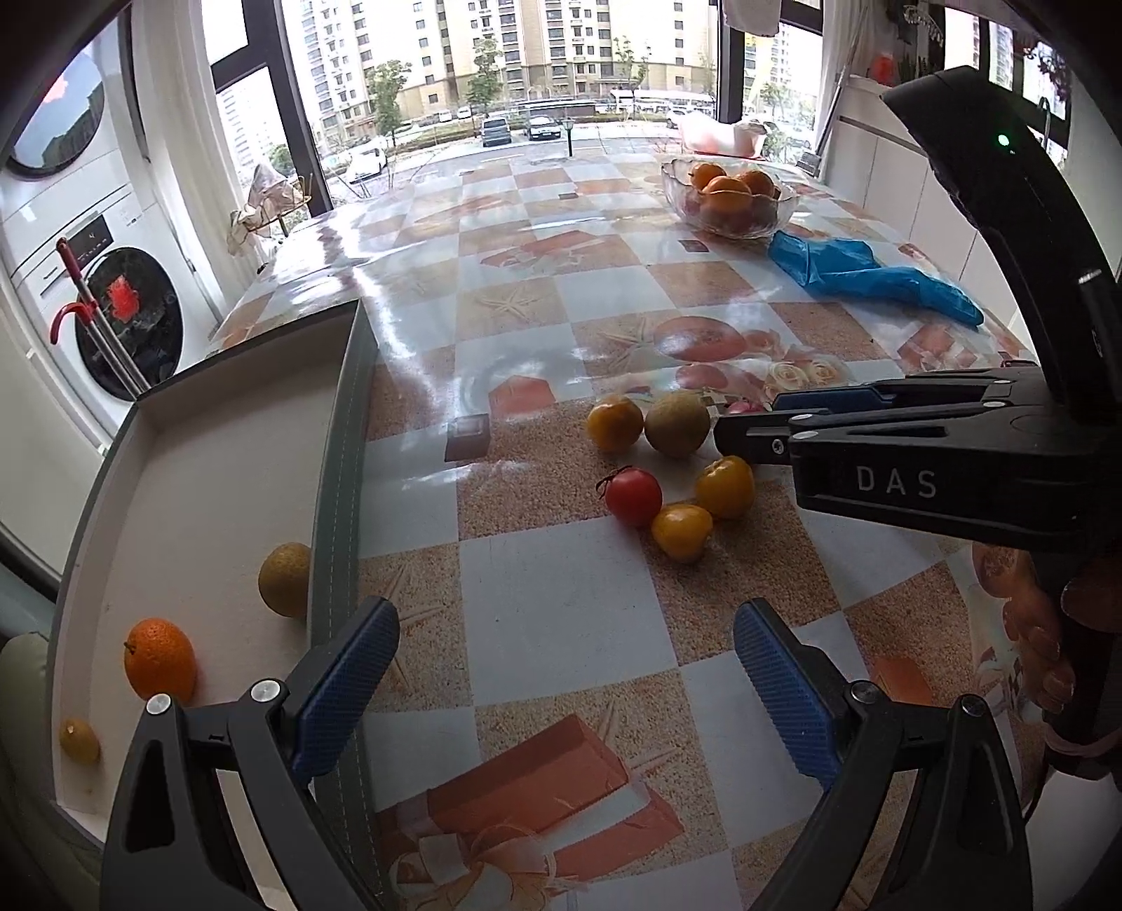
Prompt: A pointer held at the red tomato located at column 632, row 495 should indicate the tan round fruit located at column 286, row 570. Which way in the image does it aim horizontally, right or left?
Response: Left

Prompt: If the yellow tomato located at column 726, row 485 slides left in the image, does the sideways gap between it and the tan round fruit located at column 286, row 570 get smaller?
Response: Yes

